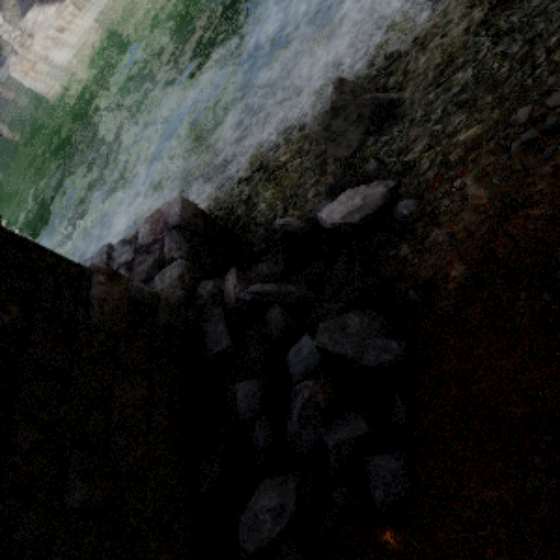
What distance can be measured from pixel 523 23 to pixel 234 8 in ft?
36.3

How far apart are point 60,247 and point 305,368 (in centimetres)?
1387

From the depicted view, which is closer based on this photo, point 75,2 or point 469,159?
point 469,159

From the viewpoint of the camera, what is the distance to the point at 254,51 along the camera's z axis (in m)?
13.7

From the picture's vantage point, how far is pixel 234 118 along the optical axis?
12.5m

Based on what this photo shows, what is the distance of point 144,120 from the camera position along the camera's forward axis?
17010 millimetres

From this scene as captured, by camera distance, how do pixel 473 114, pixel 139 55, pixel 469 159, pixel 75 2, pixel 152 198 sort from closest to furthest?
pixel 469 159
pixel 473 114
pixel 152 198
pixel 139 55
pixel 75 2

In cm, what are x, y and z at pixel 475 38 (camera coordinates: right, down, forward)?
(240, -293, 713)

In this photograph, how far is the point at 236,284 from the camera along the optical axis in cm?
688

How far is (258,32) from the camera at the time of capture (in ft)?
46.3

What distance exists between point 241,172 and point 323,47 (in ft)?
9.21

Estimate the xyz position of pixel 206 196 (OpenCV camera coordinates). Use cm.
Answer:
(-131, -153, 1134)

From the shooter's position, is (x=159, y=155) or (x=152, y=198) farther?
(x=159, y=155)

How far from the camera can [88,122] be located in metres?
20.7

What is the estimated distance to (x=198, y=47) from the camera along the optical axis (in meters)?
16.5

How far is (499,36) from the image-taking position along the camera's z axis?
674cm

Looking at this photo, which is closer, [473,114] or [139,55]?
[473,114]

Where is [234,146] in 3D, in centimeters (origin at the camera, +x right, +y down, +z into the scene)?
(-82, -256, 1170)

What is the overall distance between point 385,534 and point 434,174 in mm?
3639

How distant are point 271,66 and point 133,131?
6.19 metres

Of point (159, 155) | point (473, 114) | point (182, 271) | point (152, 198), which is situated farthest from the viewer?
point (159, 155)

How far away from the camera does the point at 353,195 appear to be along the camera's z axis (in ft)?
21.2

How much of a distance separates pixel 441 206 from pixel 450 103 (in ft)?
5.40
